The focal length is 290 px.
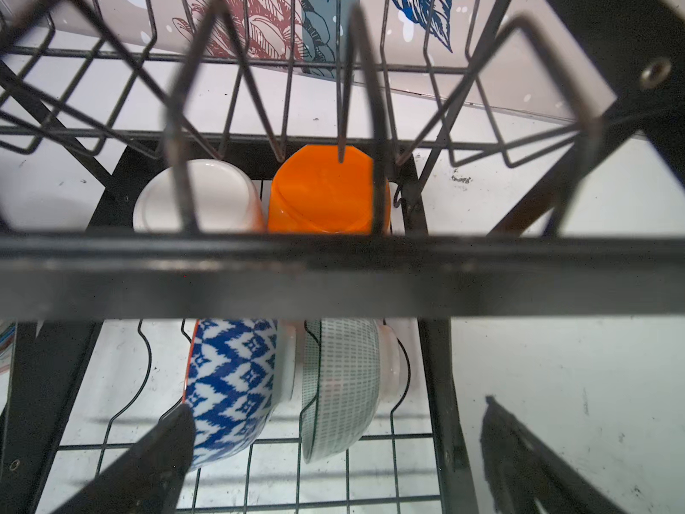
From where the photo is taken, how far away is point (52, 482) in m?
0.216

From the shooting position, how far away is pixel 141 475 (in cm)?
6.9

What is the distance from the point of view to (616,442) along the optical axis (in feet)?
0.827

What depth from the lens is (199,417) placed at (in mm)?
148

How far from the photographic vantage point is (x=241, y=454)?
0.229 meters

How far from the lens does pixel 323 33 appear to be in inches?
17.20

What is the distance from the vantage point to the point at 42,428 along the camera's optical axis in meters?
0.191

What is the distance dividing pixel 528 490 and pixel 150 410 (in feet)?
0.894

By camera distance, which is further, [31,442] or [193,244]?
[31,442]

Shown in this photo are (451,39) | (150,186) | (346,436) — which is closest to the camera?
(346,436)

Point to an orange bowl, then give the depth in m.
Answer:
(321, 196), 0.224 m

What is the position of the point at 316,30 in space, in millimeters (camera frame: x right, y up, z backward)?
(-40, 324, -436)

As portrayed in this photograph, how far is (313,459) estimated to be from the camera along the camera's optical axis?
168mm

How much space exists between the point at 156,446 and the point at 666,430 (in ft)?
1.287

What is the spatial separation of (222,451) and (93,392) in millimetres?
165

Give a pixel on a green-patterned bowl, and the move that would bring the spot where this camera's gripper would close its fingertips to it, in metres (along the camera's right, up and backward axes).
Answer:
(344, 382), offset (0.003, -0.014, -0.062)

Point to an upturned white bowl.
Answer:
[201,196]

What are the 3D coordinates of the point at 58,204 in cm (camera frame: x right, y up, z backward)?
(-32.0, 5.6, -32.2)

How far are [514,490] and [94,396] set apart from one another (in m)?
0.307

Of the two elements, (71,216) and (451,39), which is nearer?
(71,216)
